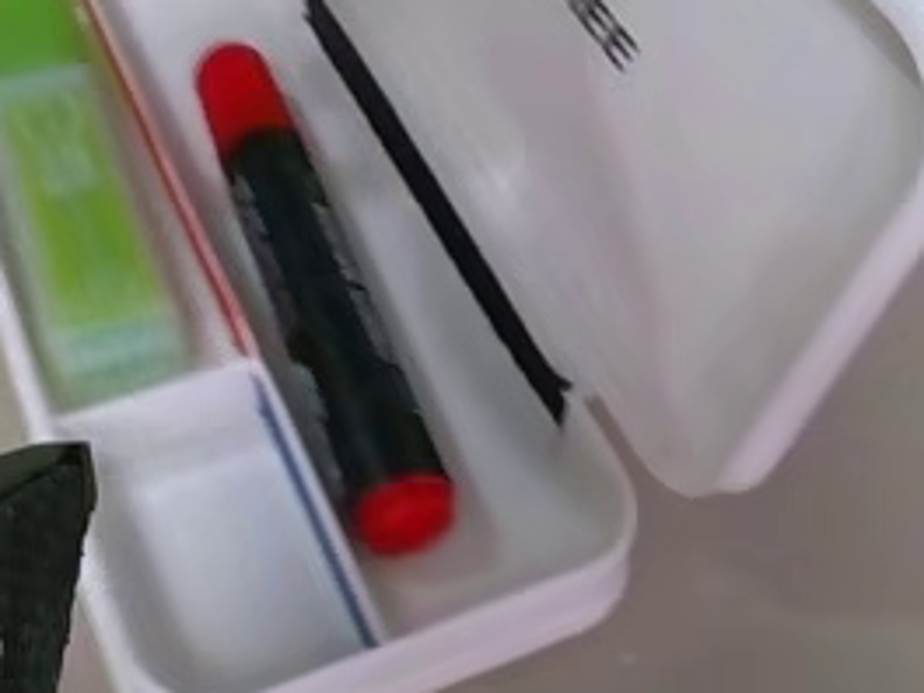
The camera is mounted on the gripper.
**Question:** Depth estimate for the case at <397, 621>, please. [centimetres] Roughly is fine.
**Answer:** 22 cm.

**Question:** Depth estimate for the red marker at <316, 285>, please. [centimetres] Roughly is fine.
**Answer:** 24 cm.

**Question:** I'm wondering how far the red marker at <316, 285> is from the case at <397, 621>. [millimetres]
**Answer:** 62 mm.

